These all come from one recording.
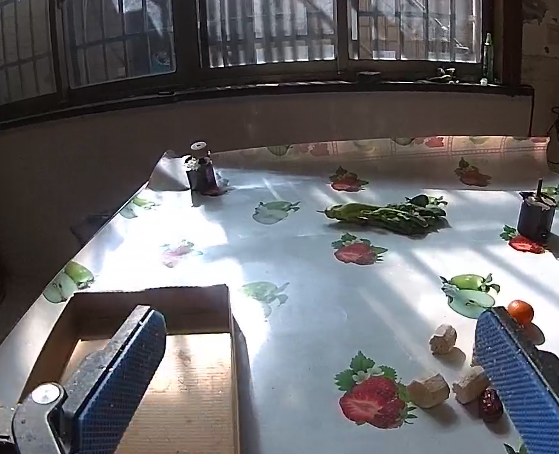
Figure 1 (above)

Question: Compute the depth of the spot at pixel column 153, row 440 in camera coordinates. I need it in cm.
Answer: 29.1 cm

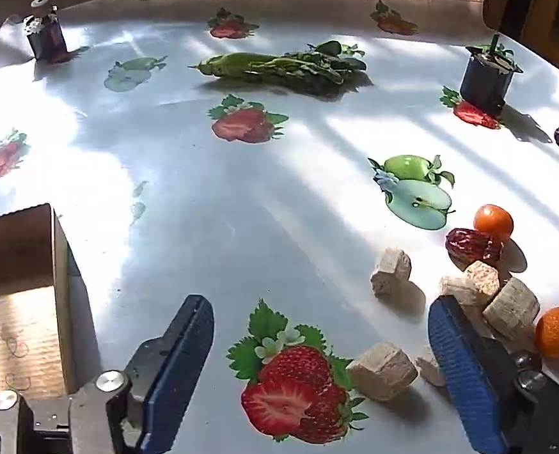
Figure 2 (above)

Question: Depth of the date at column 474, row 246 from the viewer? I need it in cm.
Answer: 24.9 cm

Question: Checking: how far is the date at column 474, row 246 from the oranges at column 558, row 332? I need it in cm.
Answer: 8.6 cm

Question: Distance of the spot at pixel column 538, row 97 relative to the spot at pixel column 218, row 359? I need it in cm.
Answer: 50.9 cm

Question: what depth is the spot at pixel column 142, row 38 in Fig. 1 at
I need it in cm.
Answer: 148.2 cm

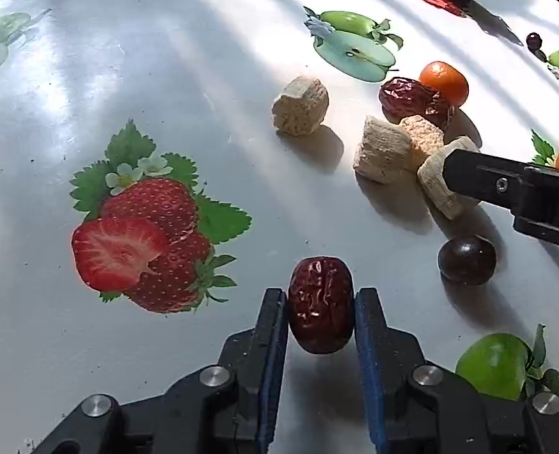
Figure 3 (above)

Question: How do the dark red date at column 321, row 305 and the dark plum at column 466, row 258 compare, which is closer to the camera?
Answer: the dark red date

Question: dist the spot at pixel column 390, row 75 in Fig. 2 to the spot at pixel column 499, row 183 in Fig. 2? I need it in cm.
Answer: 20.7 cm

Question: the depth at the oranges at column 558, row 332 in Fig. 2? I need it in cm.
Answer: 19.7 cm

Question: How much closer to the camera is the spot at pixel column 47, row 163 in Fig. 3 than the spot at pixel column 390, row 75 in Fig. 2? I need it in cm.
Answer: 28.8 cm

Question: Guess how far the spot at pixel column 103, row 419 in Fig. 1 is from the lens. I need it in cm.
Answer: 7.8 cm

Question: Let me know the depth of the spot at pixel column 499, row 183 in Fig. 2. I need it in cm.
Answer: 32.2 cm

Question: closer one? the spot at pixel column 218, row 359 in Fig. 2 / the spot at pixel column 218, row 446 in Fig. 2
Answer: the spot at pixel column 218, row 446 in Fig. 2

